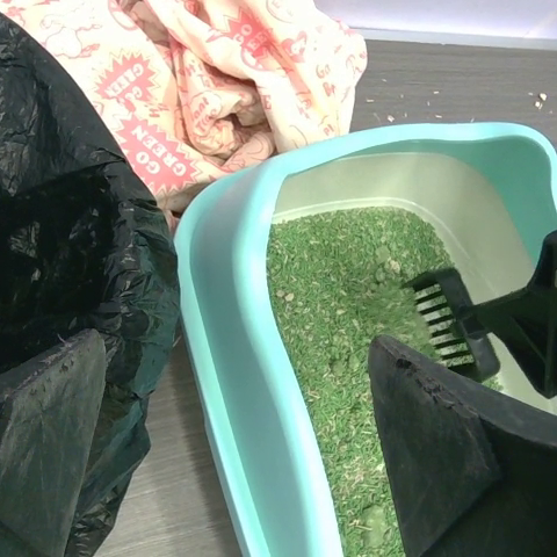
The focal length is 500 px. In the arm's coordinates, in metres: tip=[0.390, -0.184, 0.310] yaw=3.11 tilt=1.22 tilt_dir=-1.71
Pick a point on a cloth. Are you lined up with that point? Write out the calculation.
Cloth: pixel (217, 80)
Spot straight below the gripper: (145, 411)
Offset right in the image ≈ 0.036 m
Offset up in the image ≈ 0.268 m
Image right, in the arm's axes = (cos(yaw), sin(yaw)) = (cos(3.11), sin(3.11)) = (-1.000, 0.032)
Image up, in the arm's axes = (-sin(yaw), cos(yaw)) = (-0.032, -1.000)
Move = offset right × image right + offset up × image up = 0.036 × (-1.000, 0.032) + 0.268 × (-0.032, -1.000) = (-0.045, -0.267) m
Target = tip + move = (0.390, -0.184) + (-0.045, -0.267) = (0.345, -0.451) m
Length of the move = √((-0.045)² + (-0.267)²) = 0.271 m
Lined up (within 0.02 m)? 0.271 ≥ 0.02, so no
